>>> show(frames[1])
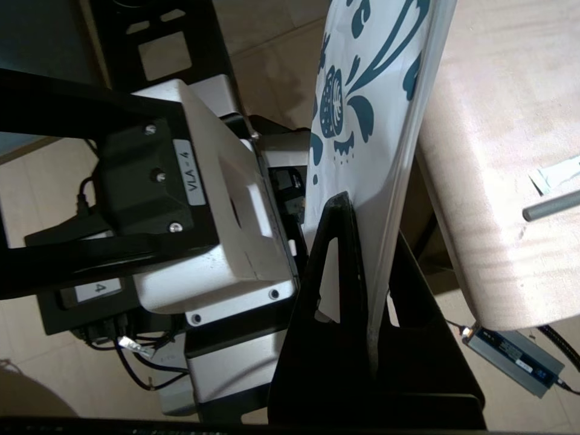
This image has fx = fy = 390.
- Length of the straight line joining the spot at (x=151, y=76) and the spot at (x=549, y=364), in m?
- That's roughly 1.034 m.
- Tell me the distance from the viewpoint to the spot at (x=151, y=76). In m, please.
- The depth is 0.509 m.
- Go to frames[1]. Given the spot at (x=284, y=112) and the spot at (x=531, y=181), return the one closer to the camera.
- The spot at (x=531, y=181) is in front.
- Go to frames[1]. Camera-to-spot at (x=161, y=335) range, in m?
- 0.497 m or so.
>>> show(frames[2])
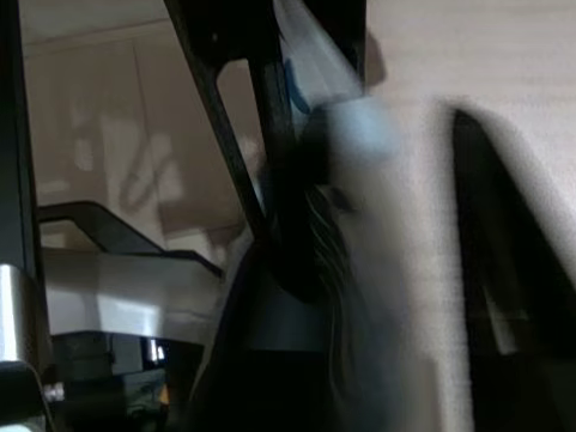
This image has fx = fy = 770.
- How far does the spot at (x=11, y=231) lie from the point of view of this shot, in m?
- Somewhere near 0.434 m.
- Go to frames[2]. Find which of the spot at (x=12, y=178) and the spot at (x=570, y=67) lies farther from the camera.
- The spot at (x=12, y=178), I'd say.
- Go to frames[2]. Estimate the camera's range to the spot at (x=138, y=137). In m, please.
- Looks like 1.106 m.
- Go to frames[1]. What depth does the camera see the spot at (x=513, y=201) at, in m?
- Depth: 0.283 m.
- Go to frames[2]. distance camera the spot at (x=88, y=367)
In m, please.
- Maybe 0.832 m.
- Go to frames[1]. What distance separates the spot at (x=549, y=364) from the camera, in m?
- Looks like 0.888 m.
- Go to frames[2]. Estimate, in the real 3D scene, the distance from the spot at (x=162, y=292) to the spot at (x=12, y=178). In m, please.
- 0.381 m or so.
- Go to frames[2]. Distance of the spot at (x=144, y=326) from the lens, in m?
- It's roughly 0.805 m from the lens.
